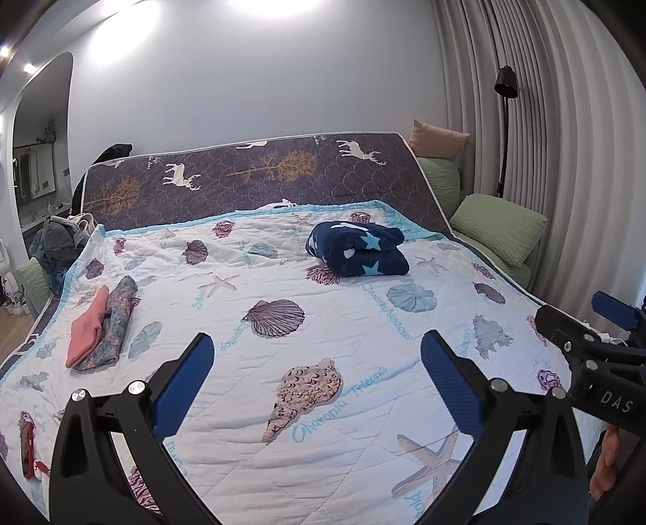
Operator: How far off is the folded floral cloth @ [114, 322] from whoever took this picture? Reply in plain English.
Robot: The folded floral cloth @ [114, 322] sits about 44.4 centimetres away.
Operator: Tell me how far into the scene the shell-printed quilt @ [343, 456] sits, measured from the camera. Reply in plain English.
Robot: 20.9 centimetres.
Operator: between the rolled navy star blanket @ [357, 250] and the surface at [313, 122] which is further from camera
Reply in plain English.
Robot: It would be the surface at [313, 122].
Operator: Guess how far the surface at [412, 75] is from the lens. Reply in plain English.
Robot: I'd estimate 124.6 centimetres.
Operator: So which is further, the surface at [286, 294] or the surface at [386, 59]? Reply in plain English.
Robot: It's the surface at [386, 59].
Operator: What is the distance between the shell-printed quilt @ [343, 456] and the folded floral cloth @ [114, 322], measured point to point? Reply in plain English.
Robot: 58.6 centimetres
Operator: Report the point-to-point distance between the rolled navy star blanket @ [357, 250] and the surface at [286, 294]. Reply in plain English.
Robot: Looks like 18.7 centimetres.
